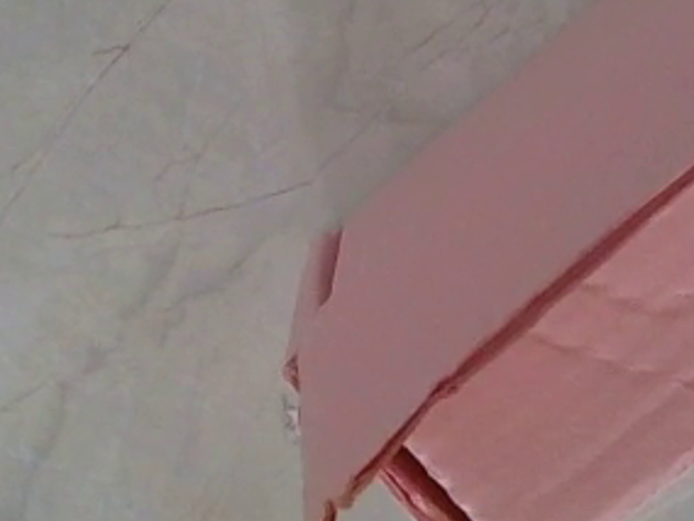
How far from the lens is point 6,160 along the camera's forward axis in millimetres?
216

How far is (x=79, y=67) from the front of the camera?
0.213 meters

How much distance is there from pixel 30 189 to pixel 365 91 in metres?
0.079

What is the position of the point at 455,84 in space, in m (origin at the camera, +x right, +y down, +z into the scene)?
(0.023, -0.038, 0.208)

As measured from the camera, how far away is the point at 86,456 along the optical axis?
22.2cm

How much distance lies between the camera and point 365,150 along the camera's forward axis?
0.211 metres

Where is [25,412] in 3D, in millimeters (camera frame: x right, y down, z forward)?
(-75, 35, 222)

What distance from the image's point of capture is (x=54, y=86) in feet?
0.702

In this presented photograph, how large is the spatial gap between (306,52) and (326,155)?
2.3cm

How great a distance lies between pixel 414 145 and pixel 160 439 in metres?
0.089

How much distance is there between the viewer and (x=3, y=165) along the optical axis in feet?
0.711

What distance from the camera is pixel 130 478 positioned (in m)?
0.222

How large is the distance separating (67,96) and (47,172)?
1.8 cm

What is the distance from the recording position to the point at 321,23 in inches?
8.22

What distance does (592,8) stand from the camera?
203mm

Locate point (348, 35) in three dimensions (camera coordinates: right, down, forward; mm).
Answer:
(0, -49, 209)

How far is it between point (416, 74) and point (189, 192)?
5.6 centimetres
